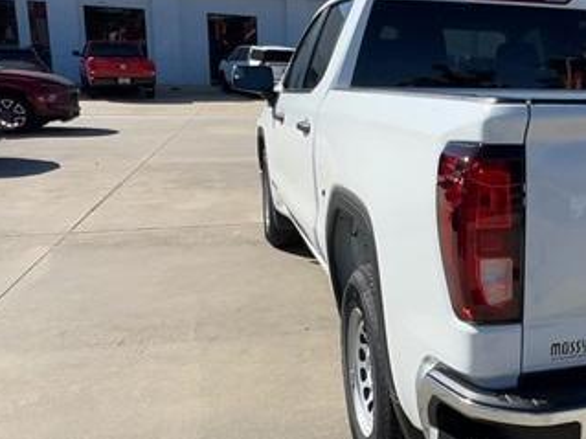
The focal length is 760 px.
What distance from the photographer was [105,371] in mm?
4291

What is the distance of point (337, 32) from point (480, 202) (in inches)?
111

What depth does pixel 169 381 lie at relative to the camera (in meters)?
4.10

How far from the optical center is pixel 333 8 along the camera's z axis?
16.0ft

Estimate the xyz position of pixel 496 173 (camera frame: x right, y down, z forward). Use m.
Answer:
(0.53, -0.12, 1.87)

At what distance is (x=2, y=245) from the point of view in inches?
276

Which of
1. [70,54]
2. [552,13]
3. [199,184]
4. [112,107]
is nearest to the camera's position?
[552,13]

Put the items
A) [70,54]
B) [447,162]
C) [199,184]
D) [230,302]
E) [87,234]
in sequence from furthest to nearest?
[70,54] → [199,184] → [87,234] → [230,302] → [447,162]

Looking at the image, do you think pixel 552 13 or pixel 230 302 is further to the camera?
pixel 230 302

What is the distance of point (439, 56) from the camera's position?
4.01 meters

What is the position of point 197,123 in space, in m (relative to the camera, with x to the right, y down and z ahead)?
(-1.84, -2.09, 17.54)

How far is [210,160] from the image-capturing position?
1184cm

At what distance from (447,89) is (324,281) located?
2084 mm

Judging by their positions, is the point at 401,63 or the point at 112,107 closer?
the point at 401,63

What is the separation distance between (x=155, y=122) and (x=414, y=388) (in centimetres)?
1619

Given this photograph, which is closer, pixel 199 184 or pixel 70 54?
pixel 199 184

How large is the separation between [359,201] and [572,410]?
4.21 feet

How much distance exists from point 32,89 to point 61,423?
1224 centimetres

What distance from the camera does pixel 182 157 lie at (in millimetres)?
12269

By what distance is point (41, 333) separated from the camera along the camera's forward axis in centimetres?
490

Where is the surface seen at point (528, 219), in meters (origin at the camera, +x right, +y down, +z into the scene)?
(0.62, 0.00, 1.89)

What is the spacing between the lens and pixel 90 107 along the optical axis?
22193 mm

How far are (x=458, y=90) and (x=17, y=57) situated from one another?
20.7 meters
